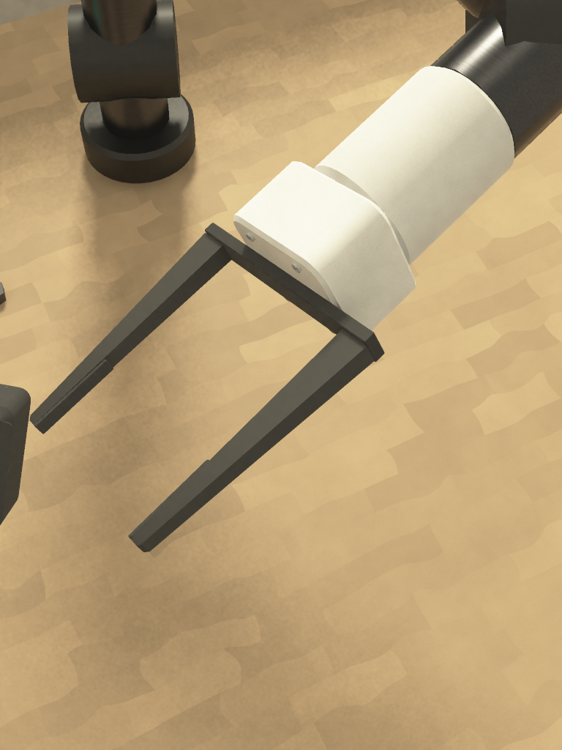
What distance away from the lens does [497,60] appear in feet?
1.45

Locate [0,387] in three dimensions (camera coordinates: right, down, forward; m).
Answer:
(-0.110, 0.005, 0.394)

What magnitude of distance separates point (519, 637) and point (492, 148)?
353 mm

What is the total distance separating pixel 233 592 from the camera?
67.4 centimetres

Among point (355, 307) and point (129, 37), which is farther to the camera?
point (129, 37)

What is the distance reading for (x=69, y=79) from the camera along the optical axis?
95.0 cm

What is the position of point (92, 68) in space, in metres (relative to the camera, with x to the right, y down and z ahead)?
(-0.147, -0.238, 0.784)

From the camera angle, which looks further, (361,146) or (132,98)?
(132,98)

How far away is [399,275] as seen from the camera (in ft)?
1.44

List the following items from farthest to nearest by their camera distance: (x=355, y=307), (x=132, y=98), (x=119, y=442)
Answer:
(x=132, y=98), (x=119, y=442), (x=355, y=307)

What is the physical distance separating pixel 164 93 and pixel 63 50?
0.714ft

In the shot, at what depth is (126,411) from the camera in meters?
0.75

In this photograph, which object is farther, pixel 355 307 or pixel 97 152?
pixel 97 152

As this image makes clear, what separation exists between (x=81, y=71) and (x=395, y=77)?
1.037 feet

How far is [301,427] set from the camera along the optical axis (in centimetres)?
74.4

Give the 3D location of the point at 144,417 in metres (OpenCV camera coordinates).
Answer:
(-0.101, 0.032, 0.748)

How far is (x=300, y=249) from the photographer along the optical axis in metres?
0.42

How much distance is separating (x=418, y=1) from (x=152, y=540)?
2.562 ft

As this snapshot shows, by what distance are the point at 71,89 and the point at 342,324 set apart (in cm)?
62.2

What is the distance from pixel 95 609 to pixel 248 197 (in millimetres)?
380

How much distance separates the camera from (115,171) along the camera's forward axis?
864 mm

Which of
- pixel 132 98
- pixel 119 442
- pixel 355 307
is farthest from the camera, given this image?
pixel 132 98

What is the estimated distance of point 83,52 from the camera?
0.78 m
